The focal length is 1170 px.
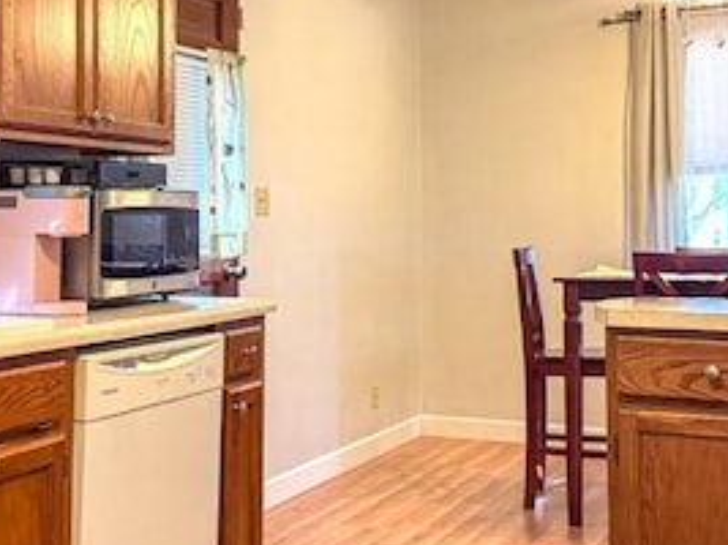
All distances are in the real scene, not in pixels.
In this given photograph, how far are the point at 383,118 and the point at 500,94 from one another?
2.26 ft

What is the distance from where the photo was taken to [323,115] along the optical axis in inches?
202

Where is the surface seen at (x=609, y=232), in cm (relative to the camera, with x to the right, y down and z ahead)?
(121, -20, 582)

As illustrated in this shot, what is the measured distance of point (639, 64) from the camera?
5635 mm

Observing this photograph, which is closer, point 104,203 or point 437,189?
point 104,203

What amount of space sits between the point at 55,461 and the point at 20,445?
0.12 metres

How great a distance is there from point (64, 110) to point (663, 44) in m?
3.53

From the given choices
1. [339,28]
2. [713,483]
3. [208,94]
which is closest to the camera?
[713,483]

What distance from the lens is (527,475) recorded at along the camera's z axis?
463cm

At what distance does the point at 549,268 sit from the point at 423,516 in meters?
1.84

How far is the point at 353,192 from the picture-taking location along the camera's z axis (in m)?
5.43

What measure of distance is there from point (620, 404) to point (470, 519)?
1.92 m

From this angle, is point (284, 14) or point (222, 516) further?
point (284, 14)

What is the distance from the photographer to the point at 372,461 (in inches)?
217

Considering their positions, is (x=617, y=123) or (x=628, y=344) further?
(x=617, y=123)

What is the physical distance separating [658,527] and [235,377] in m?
1.12

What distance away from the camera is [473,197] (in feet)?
20.1

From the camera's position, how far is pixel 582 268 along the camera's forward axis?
19.3 feet

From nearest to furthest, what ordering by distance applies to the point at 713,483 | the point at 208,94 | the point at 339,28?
the point at 713,483 → the point at 208,94 → the point at 339,28

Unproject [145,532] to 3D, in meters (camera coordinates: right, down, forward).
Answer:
(-0.50, 0.59, 2.67)

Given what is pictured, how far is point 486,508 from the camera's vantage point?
4.66 metres

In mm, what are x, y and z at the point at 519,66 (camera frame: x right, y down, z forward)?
(797, -1063, 5976)

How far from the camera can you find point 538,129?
5949 mm
